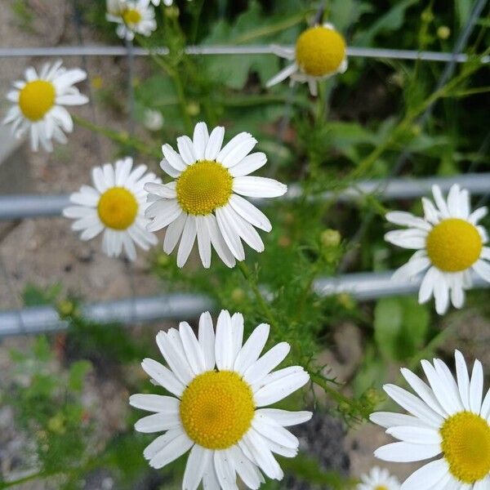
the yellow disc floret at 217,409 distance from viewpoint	6.8 inches
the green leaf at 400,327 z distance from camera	13.8 inches
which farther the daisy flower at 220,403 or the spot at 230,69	the spot at 230,69
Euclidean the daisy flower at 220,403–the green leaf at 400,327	7.4 inches
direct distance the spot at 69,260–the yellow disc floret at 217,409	9.0 inches
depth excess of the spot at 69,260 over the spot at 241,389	8.3 inches
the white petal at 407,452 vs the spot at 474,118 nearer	the white petal at 407,452
